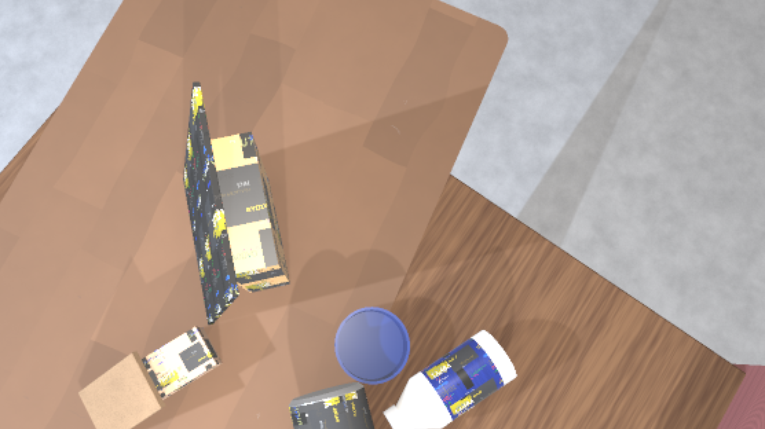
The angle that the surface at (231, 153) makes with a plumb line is 90°.
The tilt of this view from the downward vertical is 12°.
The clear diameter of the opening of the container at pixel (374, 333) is 2.7 in.
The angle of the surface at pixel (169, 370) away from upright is 90°.
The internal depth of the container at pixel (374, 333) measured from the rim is 1.2 in.
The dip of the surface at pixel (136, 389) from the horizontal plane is 31°.
